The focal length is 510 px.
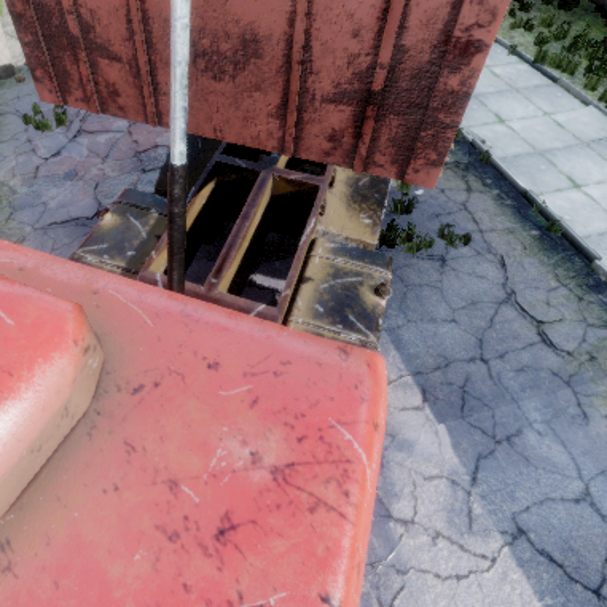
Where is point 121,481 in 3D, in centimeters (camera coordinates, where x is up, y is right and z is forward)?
(-54, -56, 158)

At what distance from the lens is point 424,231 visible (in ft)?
25.8

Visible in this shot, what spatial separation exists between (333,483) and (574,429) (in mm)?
5466

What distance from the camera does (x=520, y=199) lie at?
8665 mm

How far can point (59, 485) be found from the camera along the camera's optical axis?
1.55 metres

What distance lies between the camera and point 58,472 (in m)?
1.57

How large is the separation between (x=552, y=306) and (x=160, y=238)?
5.21m

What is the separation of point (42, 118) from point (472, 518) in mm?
8521

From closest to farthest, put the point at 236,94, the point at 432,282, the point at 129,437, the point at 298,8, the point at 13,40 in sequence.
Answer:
the point at 129,437 → the point at 298,8 → the point at 236,94 → the point at 432,282 → the point at 13,40

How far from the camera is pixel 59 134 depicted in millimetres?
8387

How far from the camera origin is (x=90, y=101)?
3.53 metres

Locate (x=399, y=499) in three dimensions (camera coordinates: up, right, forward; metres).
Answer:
(-1.87, 0.88, 5.57)

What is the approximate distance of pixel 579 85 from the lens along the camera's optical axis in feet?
37.0

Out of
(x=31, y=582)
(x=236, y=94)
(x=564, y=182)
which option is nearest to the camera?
(x=31, y=582)

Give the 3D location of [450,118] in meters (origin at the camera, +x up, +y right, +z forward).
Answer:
(1.10, 0.85, 3.02)

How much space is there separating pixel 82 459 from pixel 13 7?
3.13m

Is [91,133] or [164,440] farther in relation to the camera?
[91,133]

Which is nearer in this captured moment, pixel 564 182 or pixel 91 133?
pixel 91 133

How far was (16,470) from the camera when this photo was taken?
4.80 ft

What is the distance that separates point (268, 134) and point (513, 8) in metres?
13.0

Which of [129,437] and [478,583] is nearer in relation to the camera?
[129,437]

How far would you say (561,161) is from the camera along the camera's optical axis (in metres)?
9.45

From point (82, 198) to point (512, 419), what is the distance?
6456mm
